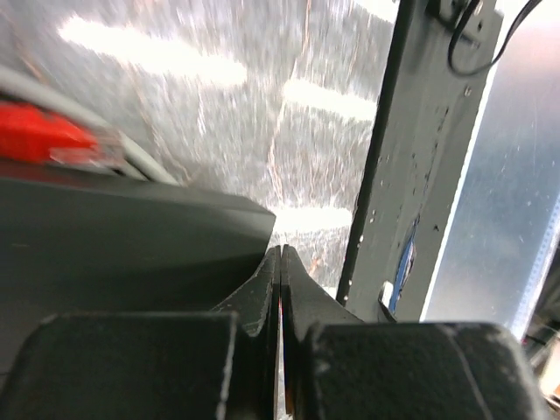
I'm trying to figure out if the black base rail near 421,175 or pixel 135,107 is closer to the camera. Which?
Pixel 135,107
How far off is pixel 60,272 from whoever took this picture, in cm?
9.5 centimetres
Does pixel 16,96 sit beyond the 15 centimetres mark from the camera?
No
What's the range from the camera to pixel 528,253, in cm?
50.2 centimetres
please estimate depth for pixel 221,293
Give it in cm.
12.9 centimetres
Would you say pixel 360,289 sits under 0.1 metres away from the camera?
No
